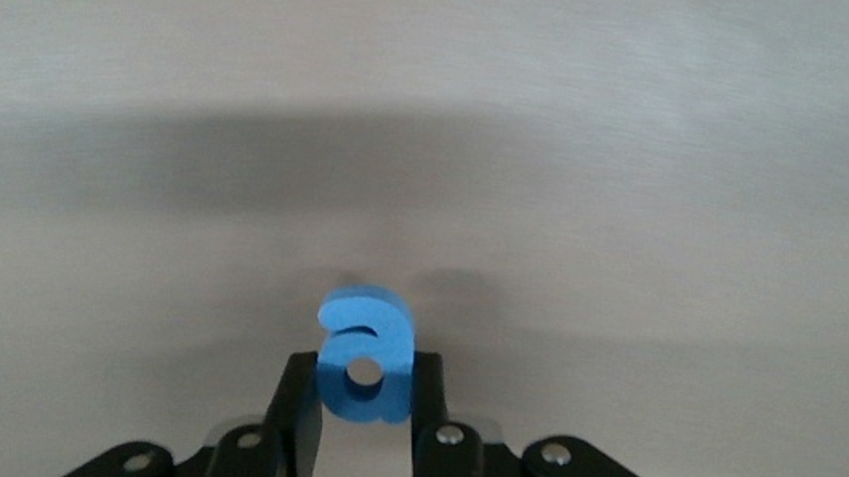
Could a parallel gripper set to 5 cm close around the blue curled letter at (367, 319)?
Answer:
yes
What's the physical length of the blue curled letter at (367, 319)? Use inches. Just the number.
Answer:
1.3
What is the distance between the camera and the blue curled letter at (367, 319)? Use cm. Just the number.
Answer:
14.4
